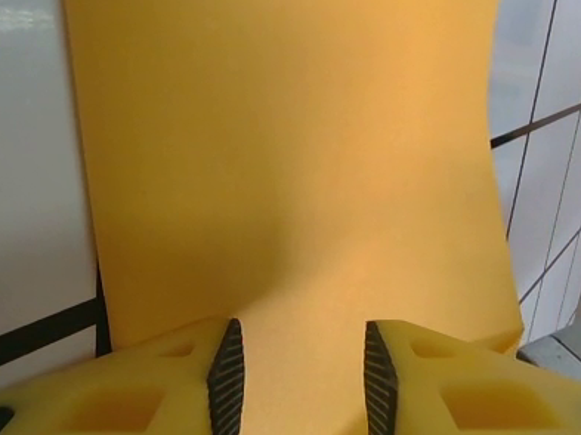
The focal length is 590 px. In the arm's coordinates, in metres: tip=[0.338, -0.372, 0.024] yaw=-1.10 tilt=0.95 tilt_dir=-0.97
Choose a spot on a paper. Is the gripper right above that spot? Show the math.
Paper: at (289, 163)
Going straight down, the gripper lands at: (264, 327)
Gap right in the picture ≈ 0.007 m
Gap up in the picture ≈ 0.028 m
Picture right, in the arm's axes = (cos(yaw), sin(yaw)) = (cos(-1.10), sin(-1.10)) = (0.454, -0.891)
Picture up, in the arm's axes = (-sin(yaw), cos(yaw)) = (0.891, 0.454)
Move = gap right × picture right + gap up × picture up = 0.007 × (0.454, -0.891) + 0.028 × (0.891, 0.454) = (0.028, 0.006) m
Goal = tip + move = (0.338, -0.372) + (0.028, 0.006) = (0.366, -0.366) m
Length of the move = √(0.028² + 0.006²) = 0.029 m
Lined up (within 0.02 m)? 0.029 ≥ 0.02, so no
